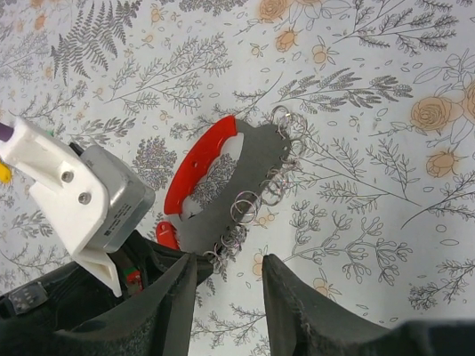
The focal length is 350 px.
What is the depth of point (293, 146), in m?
0.309
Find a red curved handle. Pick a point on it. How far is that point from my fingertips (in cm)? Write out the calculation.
Where the fingertips would meet: pixel (230, 261), depth: about 14.9 cm
Red curved handle: pixel (194, 168), depth: about 34.7 cm
Ahead = object depth - fingertip depth = 34.7 - 14.9 = 19.8 cm
Right of the fingertips: about -3.7 cm
Down from the fingertips: about -6.7 cm
Straight-line distance = sqrt(ahead^2 + right^2 + down^2) = sqrt(19.8^2 + (-3.7)^2 + (-6.7)^2) = 21.2 cm
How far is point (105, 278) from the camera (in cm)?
18.2
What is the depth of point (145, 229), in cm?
37.6
